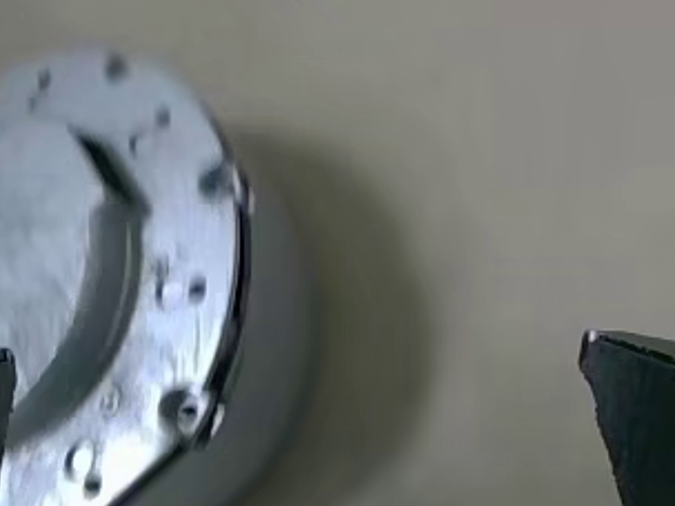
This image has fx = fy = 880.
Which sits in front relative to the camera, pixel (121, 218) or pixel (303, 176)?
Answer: pixel (121, 218)
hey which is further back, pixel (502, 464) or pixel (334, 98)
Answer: pixel (334, 98)
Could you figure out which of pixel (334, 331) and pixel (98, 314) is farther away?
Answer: pixel (334, 331)
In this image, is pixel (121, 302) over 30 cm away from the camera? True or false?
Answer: false
